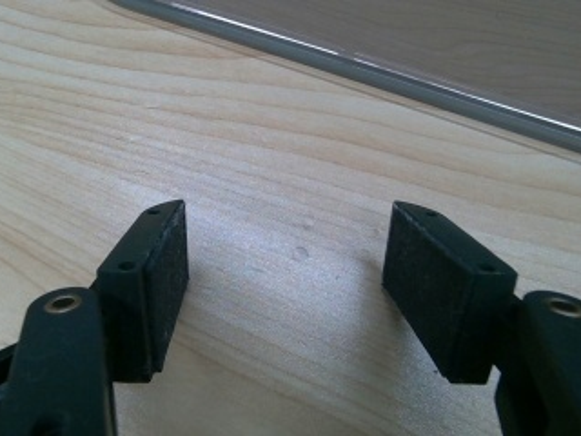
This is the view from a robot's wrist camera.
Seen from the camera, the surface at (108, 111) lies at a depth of 13.2 cm.
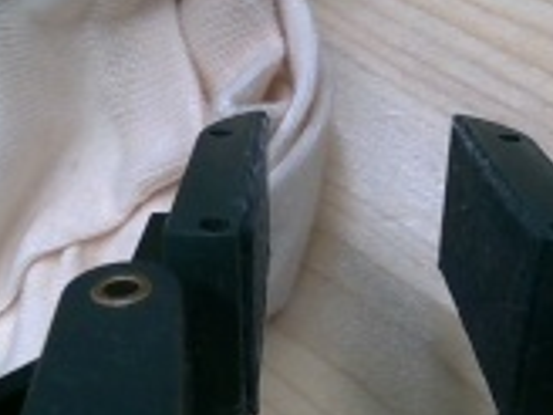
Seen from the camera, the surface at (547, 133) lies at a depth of 13.3 cm.
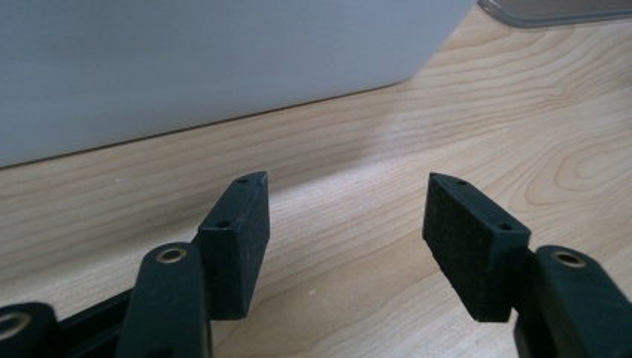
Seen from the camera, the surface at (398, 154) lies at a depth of 17.0 cm.
